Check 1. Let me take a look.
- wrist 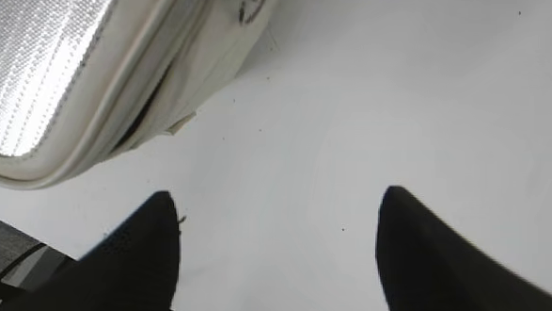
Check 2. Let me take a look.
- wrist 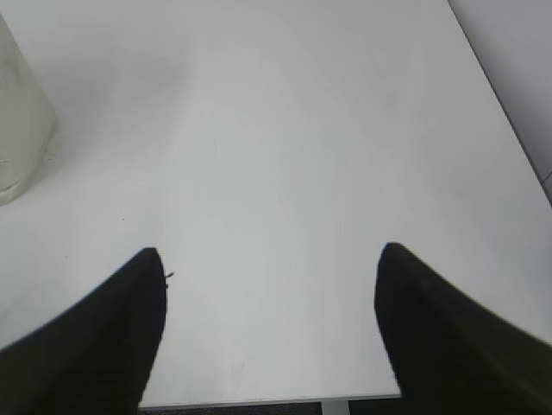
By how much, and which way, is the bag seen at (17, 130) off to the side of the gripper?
Measured sideways from the fingers, the position of the bag seen at (17, 130) is 21.9 cm left.
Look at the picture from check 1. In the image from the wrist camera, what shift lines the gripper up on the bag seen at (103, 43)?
Before approaching the bag seen at (103, 43), the arm must first move 5.3 cm left and 3.8 cm up.
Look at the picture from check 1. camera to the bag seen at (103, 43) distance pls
The estimated depth of the bag seen at (103, 43) from the camera is 14.4 cm.
